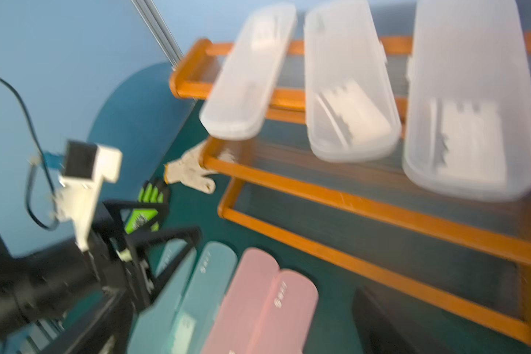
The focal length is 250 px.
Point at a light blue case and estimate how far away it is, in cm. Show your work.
Position in the image: (215, 265)
Endpoints: (180, 304), (215, 317)
Apparent size = sqrt((215 - 180)^2 + (317 - 304)^2) = 37 px
True size: about 7.8 cm
Depth = focal length * true size / apparent size = 250 * 7.8 / 37 = 52.7 cm
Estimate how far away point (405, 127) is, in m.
0.220
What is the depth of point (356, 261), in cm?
42.4
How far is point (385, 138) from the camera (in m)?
0.212
